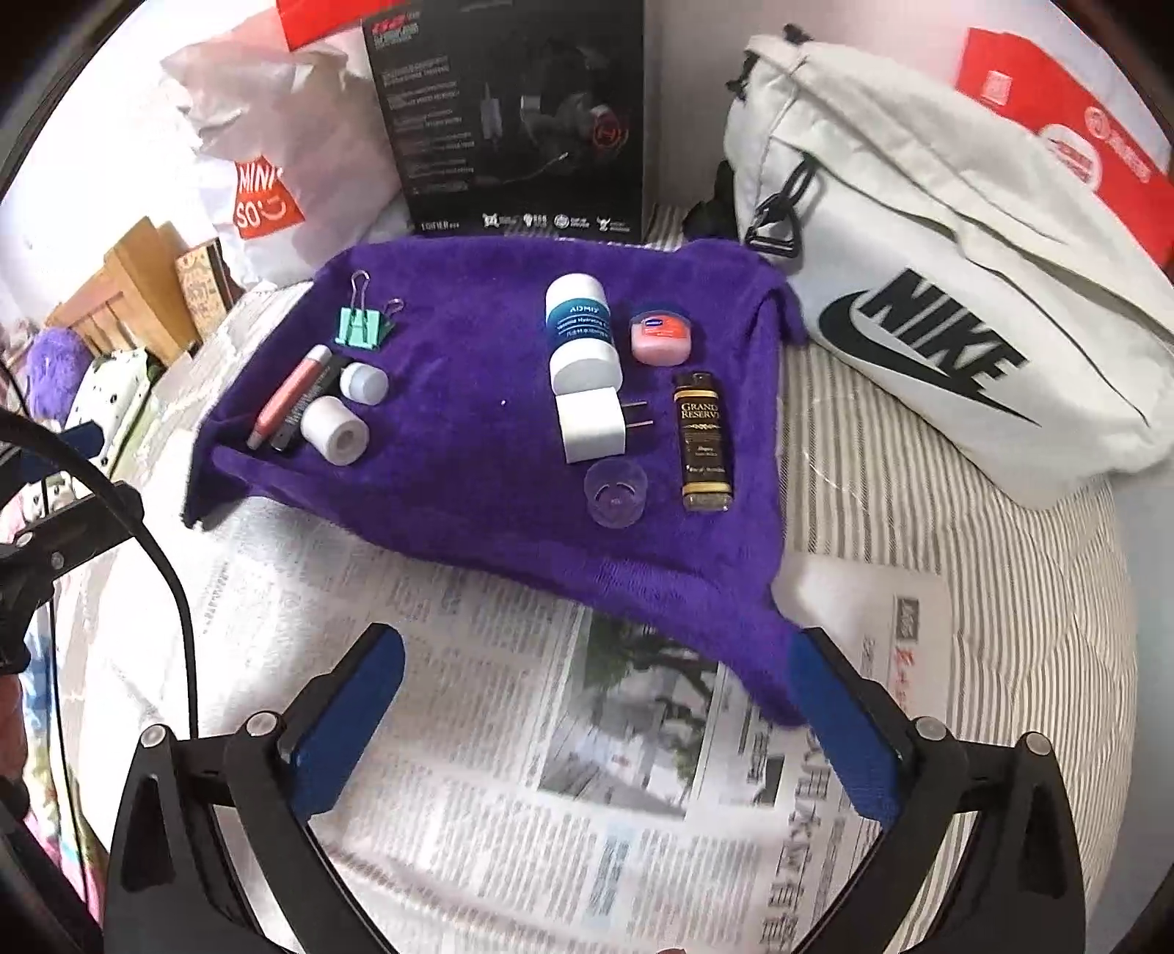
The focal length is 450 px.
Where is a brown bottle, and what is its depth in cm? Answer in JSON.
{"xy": [703, 441], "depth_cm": 20.9}
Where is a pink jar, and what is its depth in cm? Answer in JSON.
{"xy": [662, 336], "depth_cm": 23.3}
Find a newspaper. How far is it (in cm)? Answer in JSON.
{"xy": [513, 734], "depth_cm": 16.4}
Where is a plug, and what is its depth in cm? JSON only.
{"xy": [593, 425], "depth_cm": 19.8}
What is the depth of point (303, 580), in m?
0.199
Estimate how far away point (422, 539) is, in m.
0.175
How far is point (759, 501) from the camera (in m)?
0.170
